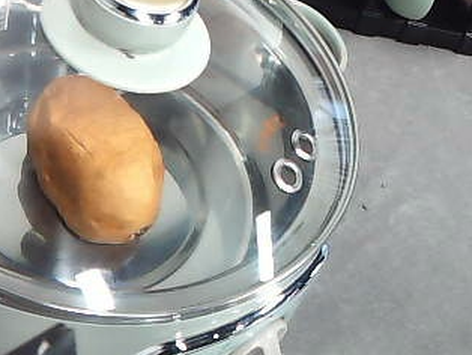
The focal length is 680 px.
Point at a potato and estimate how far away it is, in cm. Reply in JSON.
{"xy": [92, 148], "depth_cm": 33.1}
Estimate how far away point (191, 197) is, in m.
0.430
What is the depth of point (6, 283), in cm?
24.1
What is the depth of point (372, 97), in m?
0.603
